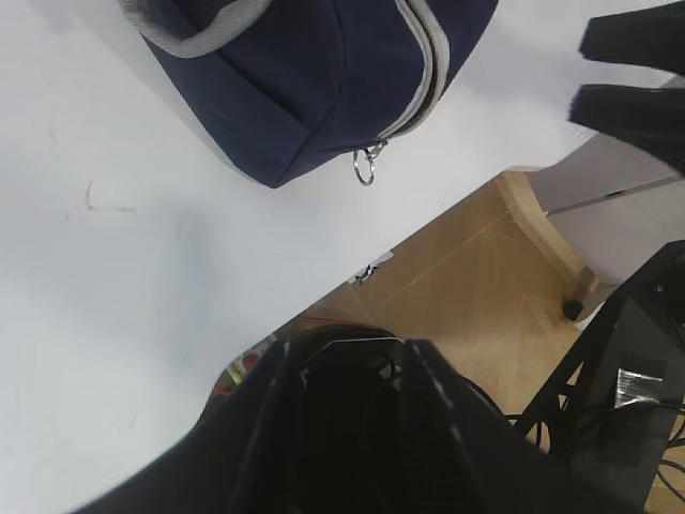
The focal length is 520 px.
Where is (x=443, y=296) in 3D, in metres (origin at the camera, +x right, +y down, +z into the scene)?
(0.252, 0.140, 1.311)

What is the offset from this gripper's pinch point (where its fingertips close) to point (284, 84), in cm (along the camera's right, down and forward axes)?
(-3.3, -11.4, 15.9)

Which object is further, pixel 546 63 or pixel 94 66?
pixel 546 63

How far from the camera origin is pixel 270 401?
8.9 centimetres

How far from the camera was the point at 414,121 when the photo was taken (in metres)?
0.312

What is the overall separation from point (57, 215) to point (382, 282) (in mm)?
958

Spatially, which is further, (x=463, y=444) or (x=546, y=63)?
(x=546, y=63)

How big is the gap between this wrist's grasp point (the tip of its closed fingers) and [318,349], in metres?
0.958

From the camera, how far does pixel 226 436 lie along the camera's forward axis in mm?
79

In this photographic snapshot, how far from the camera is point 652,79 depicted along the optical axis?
60.2 centimetres

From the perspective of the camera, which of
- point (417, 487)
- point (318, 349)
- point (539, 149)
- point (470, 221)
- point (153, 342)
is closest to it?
point (417, 487)

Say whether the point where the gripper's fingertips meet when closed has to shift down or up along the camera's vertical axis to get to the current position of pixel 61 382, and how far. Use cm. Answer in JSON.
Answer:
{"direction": "down", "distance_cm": 5.9}

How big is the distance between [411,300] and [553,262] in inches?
18.23

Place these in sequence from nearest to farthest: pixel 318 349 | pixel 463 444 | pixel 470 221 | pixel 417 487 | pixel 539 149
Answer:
pixel 463 444
pixel 417 487
pixel 539 149
pixel 318 349
pixel 470 221

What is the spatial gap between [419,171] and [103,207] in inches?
10.06

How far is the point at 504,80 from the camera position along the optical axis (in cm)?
51.9

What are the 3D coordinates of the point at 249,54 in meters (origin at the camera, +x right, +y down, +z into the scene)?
(-0.048, -0.097, 0.275)

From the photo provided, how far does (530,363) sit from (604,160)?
0.539 meters

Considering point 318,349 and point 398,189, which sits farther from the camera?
point 318,349

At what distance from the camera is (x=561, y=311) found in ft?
4.726

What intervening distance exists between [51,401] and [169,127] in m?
0.199

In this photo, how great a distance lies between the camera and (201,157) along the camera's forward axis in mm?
393

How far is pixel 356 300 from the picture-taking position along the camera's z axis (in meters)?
1.225

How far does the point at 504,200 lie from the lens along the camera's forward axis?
1.438 m

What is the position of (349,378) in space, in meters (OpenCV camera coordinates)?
(0.013, 0.256, 0.972)

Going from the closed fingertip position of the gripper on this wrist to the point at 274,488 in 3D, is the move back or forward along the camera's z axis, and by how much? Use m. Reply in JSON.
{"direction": "back", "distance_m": 0.035}

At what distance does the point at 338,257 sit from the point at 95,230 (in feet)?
0.580
